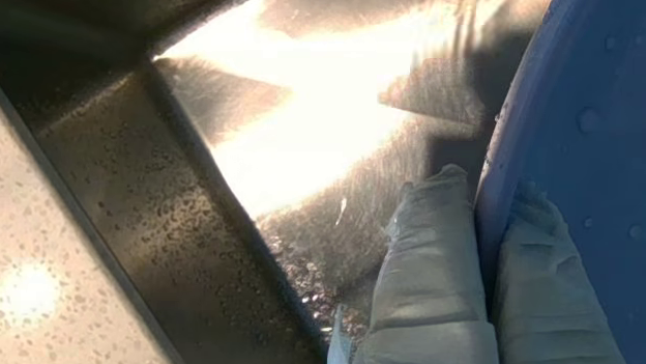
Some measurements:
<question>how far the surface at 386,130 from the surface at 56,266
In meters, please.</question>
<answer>0.281</answer>
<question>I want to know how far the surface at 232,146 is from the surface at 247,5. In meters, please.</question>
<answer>0.107</answer>
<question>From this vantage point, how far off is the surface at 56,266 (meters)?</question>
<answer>0.322</answer>
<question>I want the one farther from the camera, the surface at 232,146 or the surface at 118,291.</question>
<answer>surface at 232,146</answer>
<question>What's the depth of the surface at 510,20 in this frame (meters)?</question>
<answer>0.513</answer>
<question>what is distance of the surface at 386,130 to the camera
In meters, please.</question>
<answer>0.530</answer>
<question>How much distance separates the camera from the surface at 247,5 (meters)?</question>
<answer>0.528</answer>
